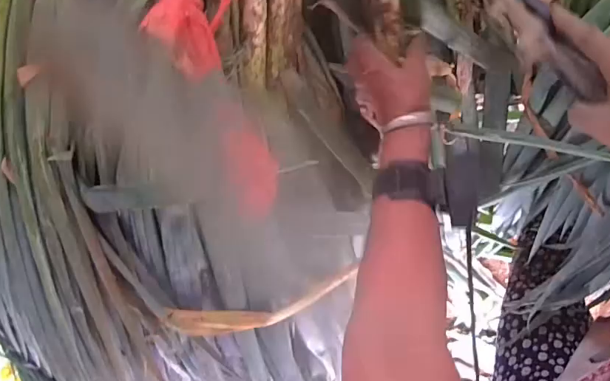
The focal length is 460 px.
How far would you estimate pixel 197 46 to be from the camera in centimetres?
35.9

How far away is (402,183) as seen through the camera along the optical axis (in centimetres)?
38.8

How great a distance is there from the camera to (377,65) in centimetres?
42.6

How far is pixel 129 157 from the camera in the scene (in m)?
0.44

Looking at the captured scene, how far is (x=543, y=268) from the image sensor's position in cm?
62.7

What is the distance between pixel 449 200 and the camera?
392mm

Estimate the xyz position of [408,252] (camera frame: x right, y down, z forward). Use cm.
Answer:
(8.2, 5.1, 36.3)

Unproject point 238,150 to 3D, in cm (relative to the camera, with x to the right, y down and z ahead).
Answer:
(-6.4, -3.6, 43.4)

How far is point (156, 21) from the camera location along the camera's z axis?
0.34 m

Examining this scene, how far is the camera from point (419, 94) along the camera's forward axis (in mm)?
415

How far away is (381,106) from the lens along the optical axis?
1.385 ft

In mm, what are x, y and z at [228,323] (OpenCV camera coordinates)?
(-90, 146, 487)

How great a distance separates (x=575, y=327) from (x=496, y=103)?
337mm
